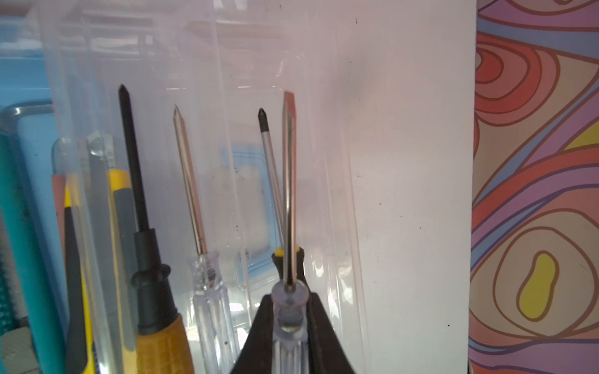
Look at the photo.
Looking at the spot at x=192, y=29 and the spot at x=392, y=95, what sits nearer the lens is the spot at x=192, y=29.
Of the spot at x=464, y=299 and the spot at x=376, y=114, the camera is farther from the spot at x=464, y=299.
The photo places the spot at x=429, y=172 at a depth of 29.3 cm.
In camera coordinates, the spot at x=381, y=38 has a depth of 27.0 cm.
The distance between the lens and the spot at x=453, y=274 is 30.8 cm.
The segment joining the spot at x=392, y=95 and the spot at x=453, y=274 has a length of 25.9 cm.
